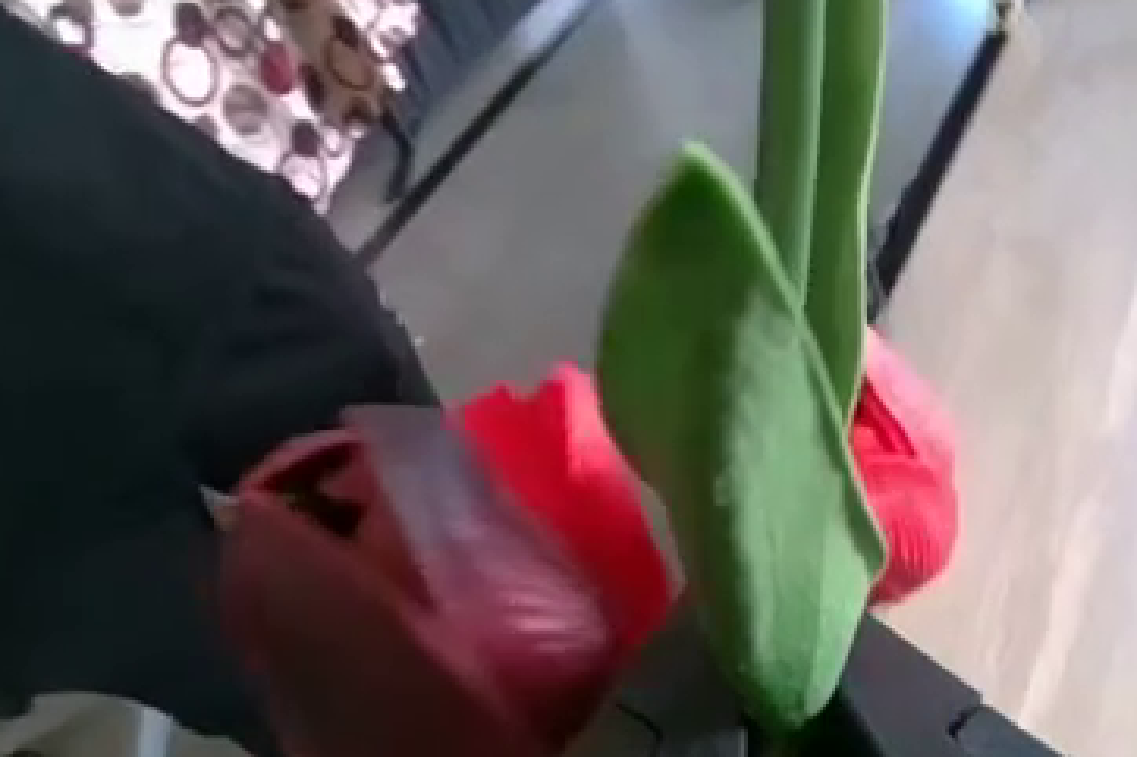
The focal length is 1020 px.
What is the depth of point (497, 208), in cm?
229.6
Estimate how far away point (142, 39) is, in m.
1.978
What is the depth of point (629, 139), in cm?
235.2
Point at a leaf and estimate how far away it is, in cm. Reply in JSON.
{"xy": [711, 375], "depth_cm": 7.5}
